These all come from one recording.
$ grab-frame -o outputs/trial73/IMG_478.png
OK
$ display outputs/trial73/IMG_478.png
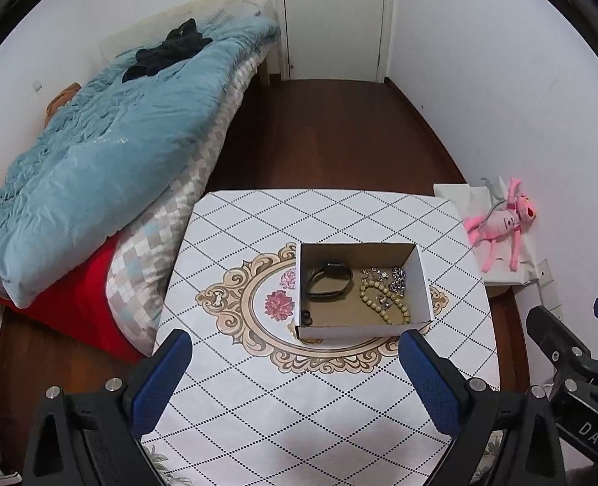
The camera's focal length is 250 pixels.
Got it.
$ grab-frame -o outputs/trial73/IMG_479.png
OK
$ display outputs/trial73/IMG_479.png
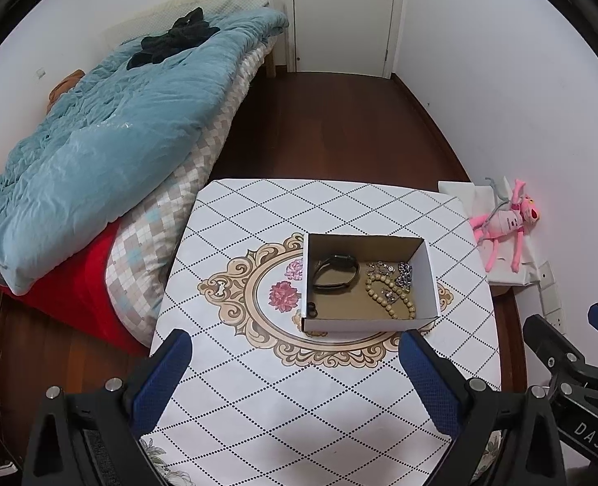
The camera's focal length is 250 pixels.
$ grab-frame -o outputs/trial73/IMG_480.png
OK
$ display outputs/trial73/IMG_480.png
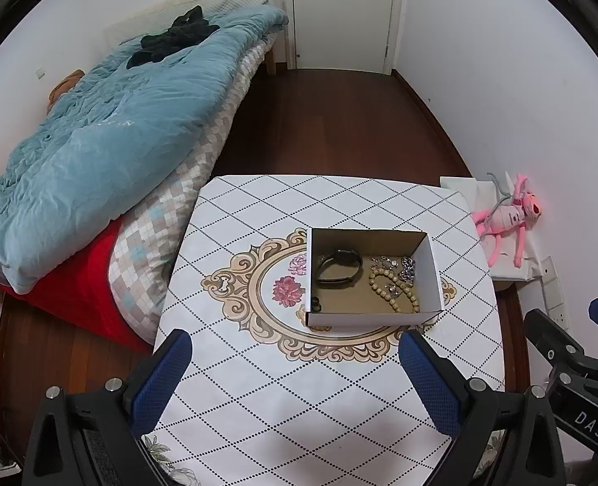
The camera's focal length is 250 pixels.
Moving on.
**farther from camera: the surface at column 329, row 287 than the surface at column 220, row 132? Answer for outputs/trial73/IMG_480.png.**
Nope

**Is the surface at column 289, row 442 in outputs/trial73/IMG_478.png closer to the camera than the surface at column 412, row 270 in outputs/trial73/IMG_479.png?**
Yep

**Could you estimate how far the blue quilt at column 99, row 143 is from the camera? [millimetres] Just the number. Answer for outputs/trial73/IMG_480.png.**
337

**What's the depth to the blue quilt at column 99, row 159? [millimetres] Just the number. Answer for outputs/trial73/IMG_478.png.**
355

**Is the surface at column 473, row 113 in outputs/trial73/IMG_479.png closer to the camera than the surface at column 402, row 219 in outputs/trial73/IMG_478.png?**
Nope

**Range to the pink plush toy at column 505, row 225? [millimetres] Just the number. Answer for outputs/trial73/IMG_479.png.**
659

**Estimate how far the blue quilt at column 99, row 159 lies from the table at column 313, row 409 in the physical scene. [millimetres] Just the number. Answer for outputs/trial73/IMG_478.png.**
567

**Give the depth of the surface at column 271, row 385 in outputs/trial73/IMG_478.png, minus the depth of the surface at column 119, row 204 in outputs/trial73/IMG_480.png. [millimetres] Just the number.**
-55

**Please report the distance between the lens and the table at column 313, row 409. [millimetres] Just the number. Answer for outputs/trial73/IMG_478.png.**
285

